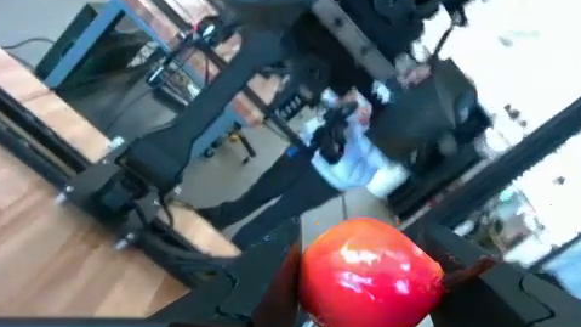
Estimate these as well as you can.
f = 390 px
**Question:** Which would the camera see as farther away: the surface at (147, 80) or the surface at (453, 247)?
Options: the surface at (453, 247) | the surface at (147, 80)
**Answer:** the surface at (147, 80)

**Question:** Which object has the greater depth, the surface at (524, 147) or the surface at (92, 103)?
Options: the surface at (524, 147) | the surface at (92, 103)
**Answer:** the surface at (92, 103)

**Question:** Distance from the surface at (524, 147) to the surface at (290, 58)?
Options: 2.478 meters | 0.797 meters | 0.452 meters | 1.405 meters
**Answer:** 0.452 meters

**Question:** How far off is the surface at (79, 23) from whoever took this picture?
Options: 2.876 meters | 1.928 meters | 1.293 meters | 0.867 meters
**Answer:** 1.928 meters

**Question:** What is the depth value of the surface at (554, 130)?
Options: 0.903 meters | 0.514 meters
**Answer:** 0.514 meters

**Question:** How far does the surface at (290, 58) lie from the point of view of this shot?
Options: 0.225 meters | 0.102 meters | 0.151 meters
**Answer:** 0.225 meters

